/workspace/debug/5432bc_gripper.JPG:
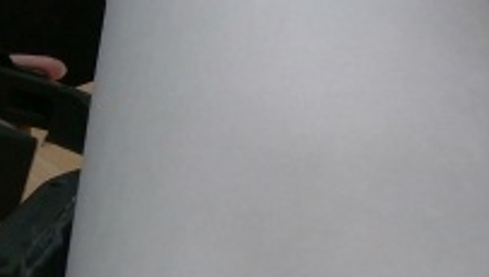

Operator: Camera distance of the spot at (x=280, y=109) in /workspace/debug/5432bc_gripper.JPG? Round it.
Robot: 7 cm
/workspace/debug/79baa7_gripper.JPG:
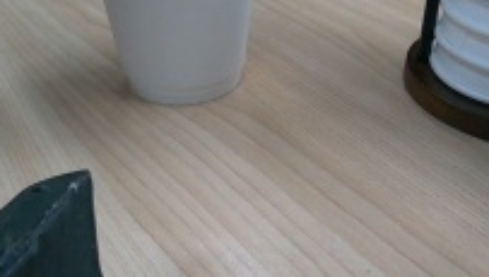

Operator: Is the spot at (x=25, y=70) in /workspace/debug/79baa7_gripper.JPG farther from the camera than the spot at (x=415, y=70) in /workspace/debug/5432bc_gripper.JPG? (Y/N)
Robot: Y
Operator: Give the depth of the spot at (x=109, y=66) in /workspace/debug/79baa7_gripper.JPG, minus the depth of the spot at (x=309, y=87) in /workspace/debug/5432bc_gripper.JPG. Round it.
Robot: 22 cm
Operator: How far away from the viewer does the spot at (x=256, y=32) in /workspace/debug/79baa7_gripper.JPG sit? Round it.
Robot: 32 cm
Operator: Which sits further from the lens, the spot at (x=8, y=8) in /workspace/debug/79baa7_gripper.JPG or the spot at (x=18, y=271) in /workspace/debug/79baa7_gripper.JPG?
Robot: the spot at (x=8, y=8) in /workspace/debug/79baa7_gripper.JPG
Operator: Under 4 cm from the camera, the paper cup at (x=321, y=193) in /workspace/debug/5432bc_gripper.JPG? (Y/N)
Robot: N
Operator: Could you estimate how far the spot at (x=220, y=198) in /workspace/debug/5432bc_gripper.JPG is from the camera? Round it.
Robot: 6 cm
